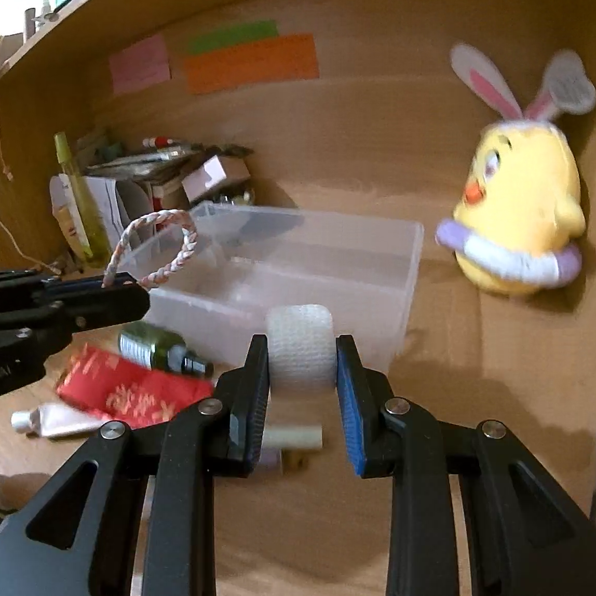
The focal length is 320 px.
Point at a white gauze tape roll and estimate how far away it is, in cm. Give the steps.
Location: (300, 333)
Edge pixels: (268, 350), (335, 345)
Span in pixels = √((335 − 268)² + (350 − 345)²) = 67 px
True span ≈ 2.4 cm
Depth = focal length × true span / span in pixels = 320 × 2.4 / 67 = 11.5 cm
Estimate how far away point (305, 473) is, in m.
0.176
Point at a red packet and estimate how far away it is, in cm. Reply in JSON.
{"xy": [104, 384], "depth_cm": 20.6}
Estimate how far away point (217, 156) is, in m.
0.399
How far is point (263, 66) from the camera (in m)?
0.372
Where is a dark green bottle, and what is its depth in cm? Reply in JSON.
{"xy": [144, 344], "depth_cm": 23.8}
